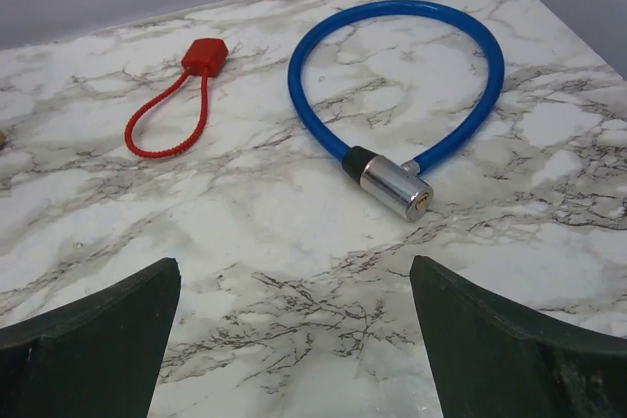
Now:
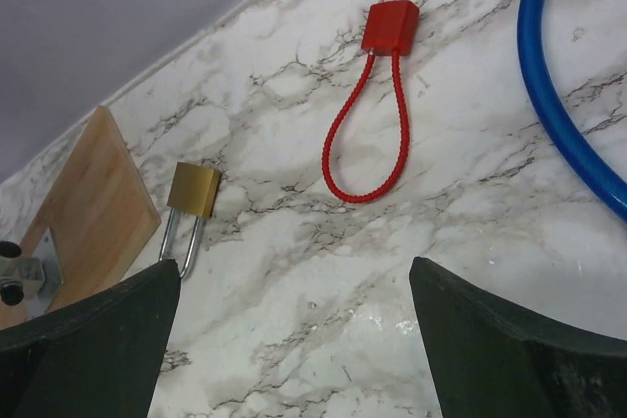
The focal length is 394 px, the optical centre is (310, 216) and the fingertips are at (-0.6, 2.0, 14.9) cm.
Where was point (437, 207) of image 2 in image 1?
[219, 164]
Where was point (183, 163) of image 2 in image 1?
out of view
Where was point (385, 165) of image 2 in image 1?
[183, 136]
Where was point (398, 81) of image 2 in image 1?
[205, 86]
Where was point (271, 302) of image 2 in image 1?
[27, 248]
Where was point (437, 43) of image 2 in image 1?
[237, 73]
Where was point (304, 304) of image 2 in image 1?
[69, 245]
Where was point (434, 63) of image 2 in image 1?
[233, 83]
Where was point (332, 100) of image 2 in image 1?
[147, 97]
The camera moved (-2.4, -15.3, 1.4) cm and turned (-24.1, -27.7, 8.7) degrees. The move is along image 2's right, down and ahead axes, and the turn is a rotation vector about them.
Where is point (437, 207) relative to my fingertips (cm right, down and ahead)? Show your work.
In image 1: (219, 164)
Lens distortion: small
Corrected for the turn = (219, 164) rotated by (24.1, 27.7, -8.7) degrees = (394, -28)
Shift in y = -28 − 207 = -235 px
Pixels from centre = -28 − 216 = -244 px
Depth = (focal length × move down − pixels from centre × move ahead) ÷ shift = (394 × (-15.3) − (-244) × 1.4) ÷ (-235) = (-6028.2 − (-341.6)) ÷ (-235) = -5686.6 ÷ (-235) = 24.2 cm
Right of the camera = (x − centre x) × depth ÷ focal length = (437 − 310) × 24.2 ÷ 394 = 7.8 cm
Down from the camera = (y − centre y) × depth ÷ focal length = (207 − 216) × 24.2 ÷ 394 = -0.6 cm
Offset = (right, down, depth) − fingertips = (7.8, -0.6, 24.2) − (-0.6, 2.0, 14.9) = (8.4, -2.6, 9.3) cm
Between the fingers? no
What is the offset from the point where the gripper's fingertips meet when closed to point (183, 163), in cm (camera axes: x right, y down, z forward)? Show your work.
In image 1: out of view, so can't triangulate
Depth by eye ≈ 37.6 cm
Right of the camera = (x − centre x) × depth ÷ focal length = (183 − 310) × 37.6 ÷ 394 = -12.1 cm
Down from the camera = (y − centre y) × depth ÷ focal length = (163 − 216) × 37.6 ÷ 394 = -5.1 cm
Offset = (right, down, depth) − fingertips = (-12.1, -5.1, 37.6) − (-0.6, 2.0, 14.9) = (-11.5, -7.1, 22.7) cm
Between the fingers? no
